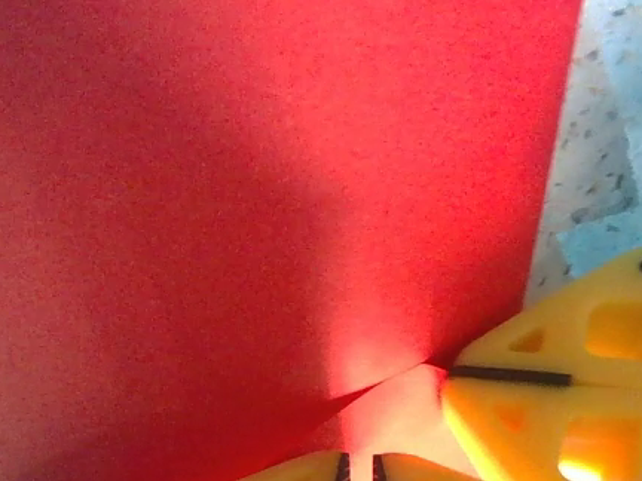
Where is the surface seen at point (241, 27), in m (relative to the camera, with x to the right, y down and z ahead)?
(-0.008, -0.022, 0.061)

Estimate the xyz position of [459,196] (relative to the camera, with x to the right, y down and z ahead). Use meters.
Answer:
(0.021, -0.007, 0.086)

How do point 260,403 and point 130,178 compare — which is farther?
point 260,403

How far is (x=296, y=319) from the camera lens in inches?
3.23

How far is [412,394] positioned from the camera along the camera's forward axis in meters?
0.100

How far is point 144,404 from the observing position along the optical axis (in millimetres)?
76

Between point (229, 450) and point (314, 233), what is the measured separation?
0.036m

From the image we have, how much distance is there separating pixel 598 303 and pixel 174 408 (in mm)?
67

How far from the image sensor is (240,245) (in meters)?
0.073

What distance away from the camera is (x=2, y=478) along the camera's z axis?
0.071 m

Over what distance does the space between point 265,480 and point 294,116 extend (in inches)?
1.85

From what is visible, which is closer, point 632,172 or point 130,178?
point 130,178

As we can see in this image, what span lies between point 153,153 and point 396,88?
1.20 inches

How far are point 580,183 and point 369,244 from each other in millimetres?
43

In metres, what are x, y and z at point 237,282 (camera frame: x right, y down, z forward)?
(-0.011, 0.006, 0.075)

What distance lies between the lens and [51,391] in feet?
0.228

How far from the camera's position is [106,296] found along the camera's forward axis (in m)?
0.068

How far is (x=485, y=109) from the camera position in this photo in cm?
8.1

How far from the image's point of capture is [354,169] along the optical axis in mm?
76

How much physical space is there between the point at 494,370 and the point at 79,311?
0.063m

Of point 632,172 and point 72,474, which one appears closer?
point 72,474
